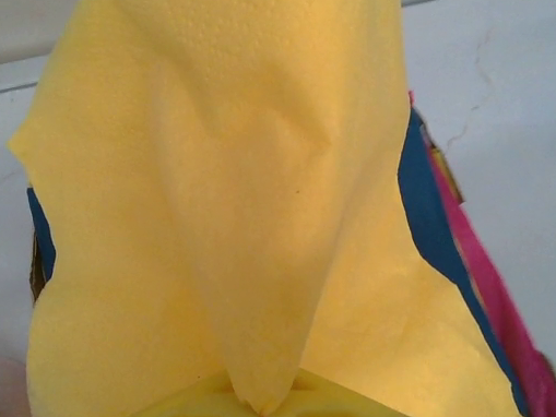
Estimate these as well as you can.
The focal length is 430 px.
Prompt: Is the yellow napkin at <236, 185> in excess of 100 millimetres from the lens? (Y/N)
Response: N

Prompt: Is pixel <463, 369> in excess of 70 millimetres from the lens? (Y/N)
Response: Y

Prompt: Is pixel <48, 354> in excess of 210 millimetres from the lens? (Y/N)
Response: N

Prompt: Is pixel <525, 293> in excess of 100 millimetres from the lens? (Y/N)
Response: Y

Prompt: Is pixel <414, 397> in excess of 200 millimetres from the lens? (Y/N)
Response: N

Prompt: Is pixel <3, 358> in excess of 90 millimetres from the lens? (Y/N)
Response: Y

